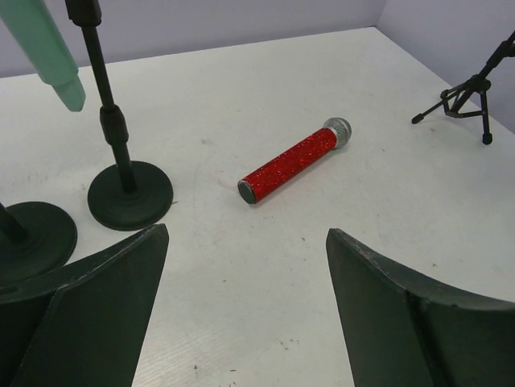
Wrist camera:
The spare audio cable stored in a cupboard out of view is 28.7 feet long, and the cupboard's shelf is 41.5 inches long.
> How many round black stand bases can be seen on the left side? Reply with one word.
Two
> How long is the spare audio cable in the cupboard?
The spare audio cable is 28.7 feet long.
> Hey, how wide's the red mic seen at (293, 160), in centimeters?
3.9 centimetres
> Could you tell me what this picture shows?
A sparkly red microphone lies on a white tabletop, with black stands on the left, a small black tripod at the upper right and dark gripper fingers in the foreground.
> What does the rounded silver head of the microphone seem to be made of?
Metal mesh
